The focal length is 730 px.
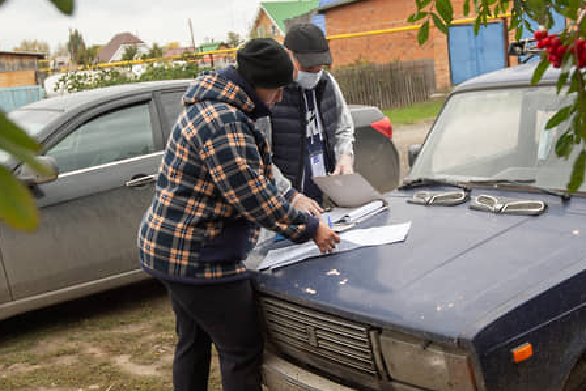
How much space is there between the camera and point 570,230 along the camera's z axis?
3008mm

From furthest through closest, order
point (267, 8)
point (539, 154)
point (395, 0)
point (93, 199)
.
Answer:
1. point (267, 8)
2. point (395, 0)
3. point (93, 199)
4. point (539, 154)

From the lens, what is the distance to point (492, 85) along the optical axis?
4.16 meters

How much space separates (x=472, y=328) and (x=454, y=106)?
7.26 ft

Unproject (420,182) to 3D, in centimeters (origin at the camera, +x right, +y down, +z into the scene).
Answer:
(73, -7, 412)

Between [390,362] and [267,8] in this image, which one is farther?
[267,8]

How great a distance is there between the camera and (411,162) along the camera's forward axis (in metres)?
4.42

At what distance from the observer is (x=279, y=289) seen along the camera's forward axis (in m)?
3.23

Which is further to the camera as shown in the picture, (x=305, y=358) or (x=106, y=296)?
(x=106, y=296)

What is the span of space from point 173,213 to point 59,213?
2294mm

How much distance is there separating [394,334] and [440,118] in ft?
6.82

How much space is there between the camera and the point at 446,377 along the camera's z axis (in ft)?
8.23

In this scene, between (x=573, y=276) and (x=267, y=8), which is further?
(x=267, y=8)

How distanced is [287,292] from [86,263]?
2688 mm

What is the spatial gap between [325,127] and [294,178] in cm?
53

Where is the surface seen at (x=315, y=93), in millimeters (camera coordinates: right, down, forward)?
(147, -643, 4577)

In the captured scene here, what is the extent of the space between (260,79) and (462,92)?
166 centimetres

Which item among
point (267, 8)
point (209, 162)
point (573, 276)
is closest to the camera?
point (573, 276)

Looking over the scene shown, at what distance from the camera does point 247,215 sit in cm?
312

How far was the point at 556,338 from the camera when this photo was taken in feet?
8.35

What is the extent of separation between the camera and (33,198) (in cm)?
91

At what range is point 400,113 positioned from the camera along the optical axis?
754 inches

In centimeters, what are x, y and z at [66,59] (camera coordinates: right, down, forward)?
(-1399, -842, 4573)
